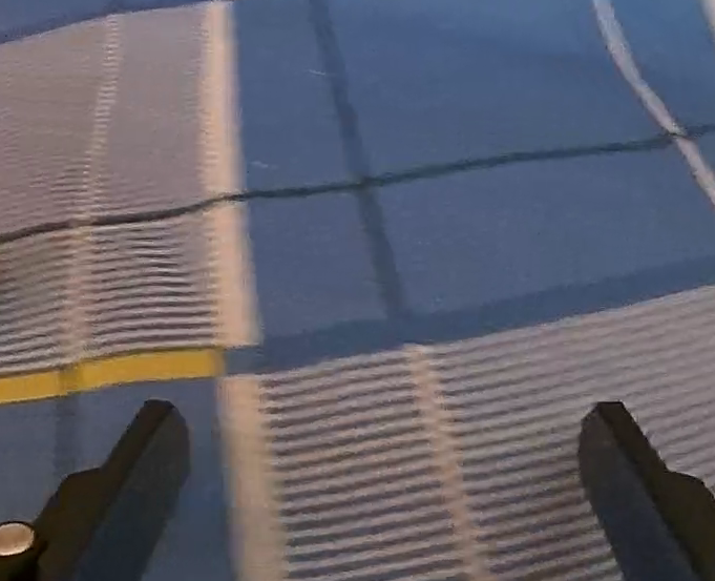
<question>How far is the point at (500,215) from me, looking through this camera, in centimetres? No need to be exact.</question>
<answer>About 16 centimetres.</answer>
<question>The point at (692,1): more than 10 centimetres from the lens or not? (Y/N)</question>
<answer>Y.</answer>
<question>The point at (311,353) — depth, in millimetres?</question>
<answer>Roughly 138 millimetres from the viewpoint.</answer>
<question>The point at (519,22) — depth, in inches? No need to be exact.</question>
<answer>About 8 inches.</answer>
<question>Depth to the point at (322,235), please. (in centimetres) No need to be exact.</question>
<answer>Approximately 16 centimetres.</answer>
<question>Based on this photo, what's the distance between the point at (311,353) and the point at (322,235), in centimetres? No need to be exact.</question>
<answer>Just about 3 centimetres.</answer>
